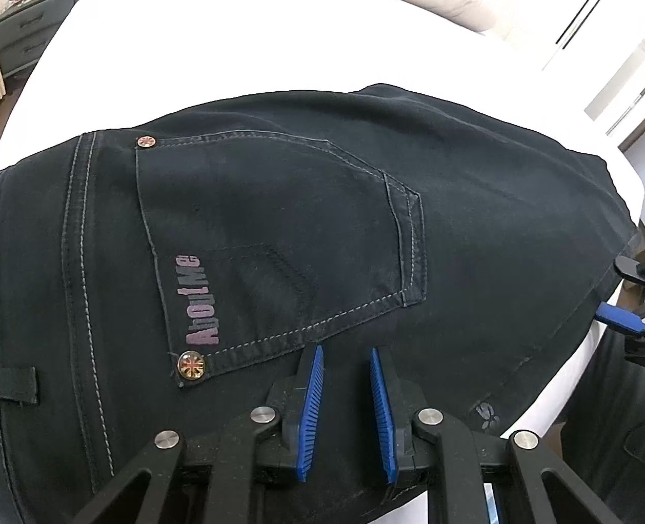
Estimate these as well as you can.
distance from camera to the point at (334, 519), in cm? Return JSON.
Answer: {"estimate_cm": 9.1}
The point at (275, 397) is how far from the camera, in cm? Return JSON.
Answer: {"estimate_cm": 8.5}
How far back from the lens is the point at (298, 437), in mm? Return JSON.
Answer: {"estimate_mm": 69}
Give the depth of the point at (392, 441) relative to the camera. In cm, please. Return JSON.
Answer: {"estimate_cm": 6.8}
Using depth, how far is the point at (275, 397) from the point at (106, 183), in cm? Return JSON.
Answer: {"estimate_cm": 12.5}
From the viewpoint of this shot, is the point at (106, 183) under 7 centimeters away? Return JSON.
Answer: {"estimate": false}
